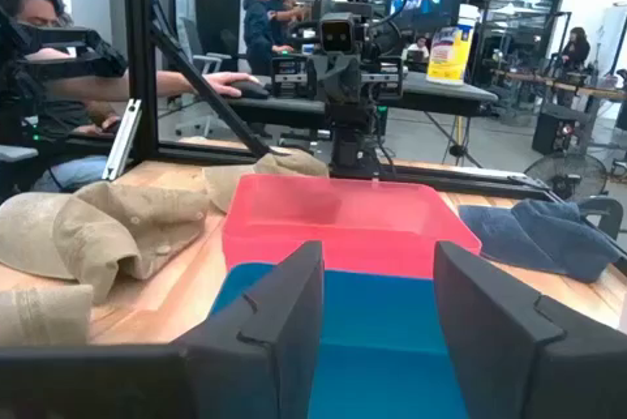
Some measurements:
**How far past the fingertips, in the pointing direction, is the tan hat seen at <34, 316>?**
14.4 cm

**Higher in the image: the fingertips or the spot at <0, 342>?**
the fingertips

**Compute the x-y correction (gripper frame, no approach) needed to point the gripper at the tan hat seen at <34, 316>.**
22.5 cm left / 13.0 cm down

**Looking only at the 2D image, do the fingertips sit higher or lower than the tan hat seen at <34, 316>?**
higher

